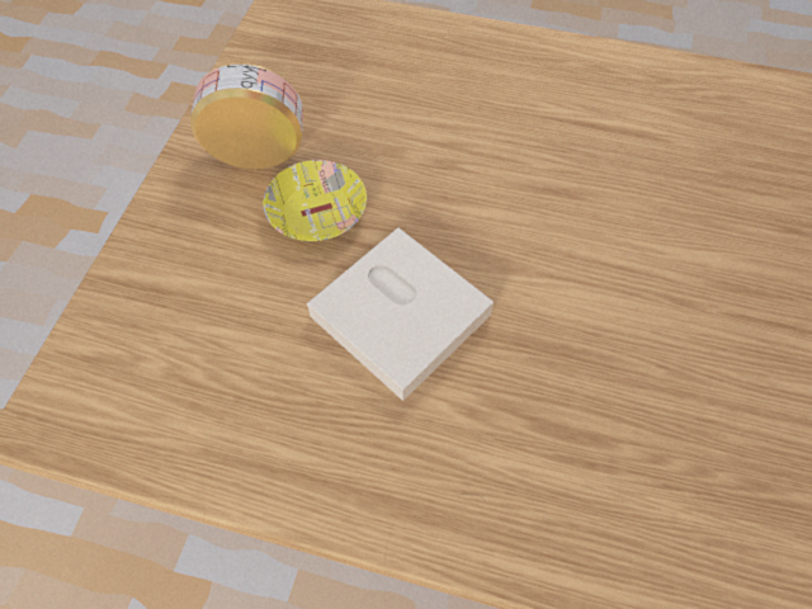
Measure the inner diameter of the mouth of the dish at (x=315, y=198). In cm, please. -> 8
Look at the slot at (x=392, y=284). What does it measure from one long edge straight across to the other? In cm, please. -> 2
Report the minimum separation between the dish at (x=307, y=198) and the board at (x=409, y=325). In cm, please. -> 3
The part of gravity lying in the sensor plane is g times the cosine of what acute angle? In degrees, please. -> 60
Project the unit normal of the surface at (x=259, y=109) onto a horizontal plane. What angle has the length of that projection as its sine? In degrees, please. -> 90
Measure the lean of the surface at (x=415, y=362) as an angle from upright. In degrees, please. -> 90
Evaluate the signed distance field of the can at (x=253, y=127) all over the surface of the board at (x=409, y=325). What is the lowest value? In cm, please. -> 11
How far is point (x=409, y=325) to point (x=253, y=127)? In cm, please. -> 20
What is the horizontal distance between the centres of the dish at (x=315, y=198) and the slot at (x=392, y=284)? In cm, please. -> 10
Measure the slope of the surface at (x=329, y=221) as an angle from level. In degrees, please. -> 0
